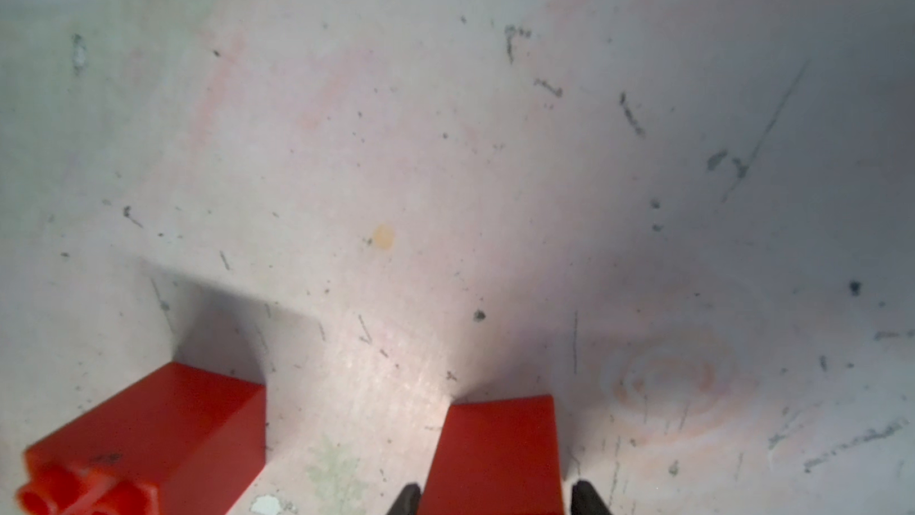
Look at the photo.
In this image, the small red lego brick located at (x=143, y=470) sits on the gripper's left.
